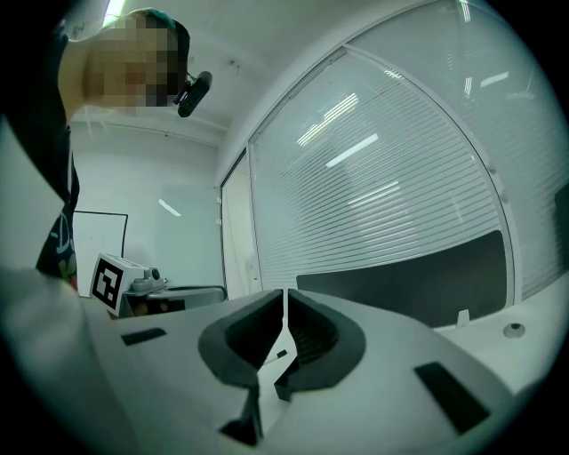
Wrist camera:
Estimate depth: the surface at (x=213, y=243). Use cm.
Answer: 164.9 centimeters
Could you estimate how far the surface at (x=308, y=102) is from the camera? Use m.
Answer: 0.709 meters
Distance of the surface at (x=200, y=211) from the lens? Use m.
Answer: 1.664 meters
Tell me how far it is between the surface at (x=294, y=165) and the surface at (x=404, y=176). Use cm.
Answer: 56.9 centimeters
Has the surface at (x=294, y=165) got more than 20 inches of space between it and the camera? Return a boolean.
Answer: true
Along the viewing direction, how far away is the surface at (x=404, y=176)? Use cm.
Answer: 35.7 centimeters
